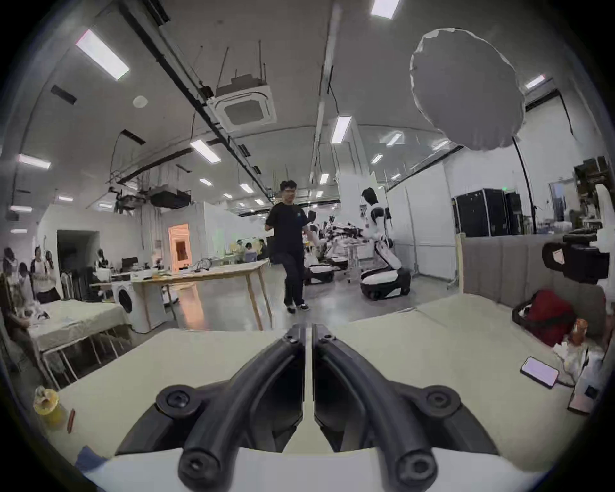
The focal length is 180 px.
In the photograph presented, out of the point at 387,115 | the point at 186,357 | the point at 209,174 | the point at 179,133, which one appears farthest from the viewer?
the point at 209,174

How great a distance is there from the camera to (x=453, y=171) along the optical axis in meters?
5.448

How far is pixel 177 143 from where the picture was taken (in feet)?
14.769

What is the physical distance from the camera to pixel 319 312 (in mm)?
2257

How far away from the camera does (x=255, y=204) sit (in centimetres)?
843.3

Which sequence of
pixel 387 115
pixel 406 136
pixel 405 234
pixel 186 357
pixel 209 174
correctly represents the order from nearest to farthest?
pixel 186 357 < pixel 405 234 < pixel 387 115 < pixel 406 136 < pixel 209 174

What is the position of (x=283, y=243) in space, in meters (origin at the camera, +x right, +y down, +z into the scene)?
(-0.312, -0.039, 2.315)

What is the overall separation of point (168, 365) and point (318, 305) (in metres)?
2.179

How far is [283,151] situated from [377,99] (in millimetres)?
4443

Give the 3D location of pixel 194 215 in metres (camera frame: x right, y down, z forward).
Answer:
(-4.486, -1.236, 6.253)

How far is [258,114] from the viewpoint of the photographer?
2.585 meters

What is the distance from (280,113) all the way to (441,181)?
5207mm

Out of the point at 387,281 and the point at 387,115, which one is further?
the point at 387,115

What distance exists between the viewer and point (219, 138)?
3.465 m

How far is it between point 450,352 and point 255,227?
8.843 m

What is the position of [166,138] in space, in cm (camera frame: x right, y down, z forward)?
(-482.8, -371.7, 425.5)

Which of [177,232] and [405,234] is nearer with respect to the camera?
[405,234]

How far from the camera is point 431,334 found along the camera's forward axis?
0.591 m

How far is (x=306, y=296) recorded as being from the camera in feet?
9.977

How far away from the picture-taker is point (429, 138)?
6.147 meters

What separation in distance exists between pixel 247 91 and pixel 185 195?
18.049 ft

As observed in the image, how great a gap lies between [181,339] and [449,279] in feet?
10.394
